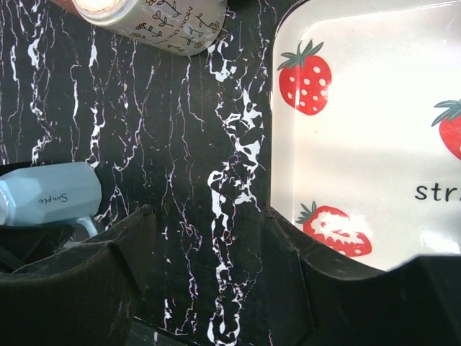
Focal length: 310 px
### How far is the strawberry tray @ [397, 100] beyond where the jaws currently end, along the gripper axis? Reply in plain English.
About 4.7 inches.

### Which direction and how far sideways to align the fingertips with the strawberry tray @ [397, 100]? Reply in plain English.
My estimate is 5.9 inches to the right.

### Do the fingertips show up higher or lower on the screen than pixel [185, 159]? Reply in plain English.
In the photo, the fingertips appear lower than pixel [185, 159].

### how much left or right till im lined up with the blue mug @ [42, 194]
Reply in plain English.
7.7 inches to the left.

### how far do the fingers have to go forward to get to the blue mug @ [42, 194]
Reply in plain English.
The blue mug @ [42, 194]: 5.2 inches.

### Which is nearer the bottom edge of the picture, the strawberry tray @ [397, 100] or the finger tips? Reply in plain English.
The finger tips are nearer the bottom of the picture than the strawberry tray @ [397, 100].

